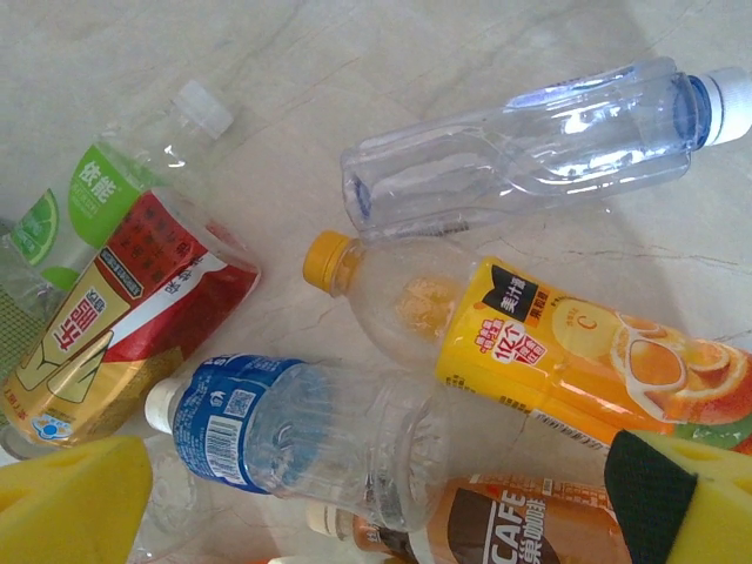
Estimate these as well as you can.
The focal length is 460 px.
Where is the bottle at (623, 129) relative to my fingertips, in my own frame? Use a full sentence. Measured from the fingertips in the gripper frame, the bottle at (623, 129) lies 11.0cm right, 4.4cm up and 14.5cm forward.
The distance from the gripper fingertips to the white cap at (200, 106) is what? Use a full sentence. The white cap at (200, 106) is located 23.7cm from the end effector's fingertips.
